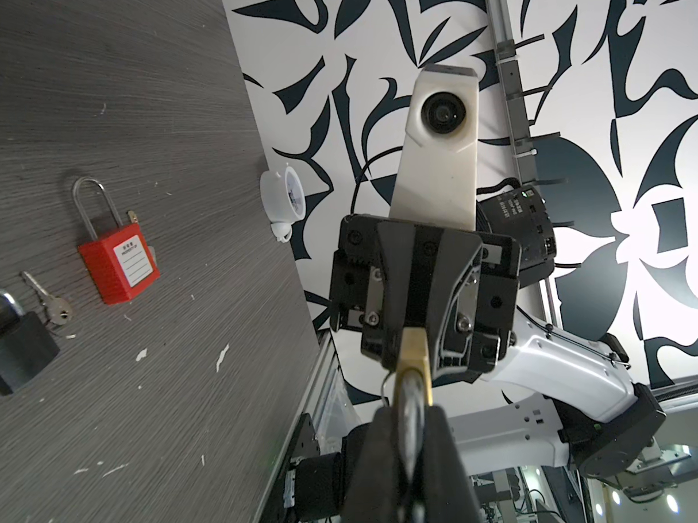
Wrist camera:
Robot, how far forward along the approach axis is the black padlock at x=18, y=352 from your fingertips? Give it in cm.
Roughly 9.5cm ahead of the tips.
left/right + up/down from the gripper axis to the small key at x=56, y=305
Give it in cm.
Shift 22.0cm to the left and 7.3cm down.
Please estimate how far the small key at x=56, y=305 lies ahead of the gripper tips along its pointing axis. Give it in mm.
Roughly 135mm.
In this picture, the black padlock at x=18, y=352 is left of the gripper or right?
Left, I think.
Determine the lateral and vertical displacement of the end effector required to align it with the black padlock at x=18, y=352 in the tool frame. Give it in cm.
Shift 20.8cm to the left and 7.0cm down.
